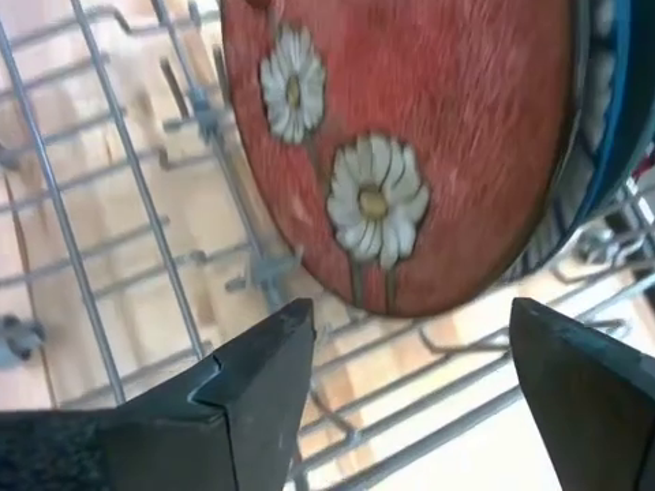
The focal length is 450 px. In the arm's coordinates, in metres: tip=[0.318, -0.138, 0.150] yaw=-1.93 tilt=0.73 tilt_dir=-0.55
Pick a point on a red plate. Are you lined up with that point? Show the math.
Red plate: at (444, 79)
Where the gripper would land if it went straight down: (356, 368)
Error right in the picture ≈ 0.011 m
Error up in the picture ≈ 0.084 m
Picture right, in the arm's axes = (cos(yaw), sin(yaw)) = (cos(-1.93), sin(-1.93)) = (-0.352, -0.936)
Picture up, in the arm's axes = (-sin(yaw), cos(yaw)) = (0.936, -0.352)
Move = error right * picture right + error up * picture up = 0.011 * (-0.352, -0.936) + 0.084 * (0.936, -0.352) = (0.075, -0.040) m
Target = tip + move = (0.318, -0.138) + (0.075, -0.040) = (0.393, -0.178) m
Distance to move = sqrt(0.075^2 + (-0.040)^2) = 0.085 m
Lined up (within 0.02 m)? 0.085 >= 0.02, so no
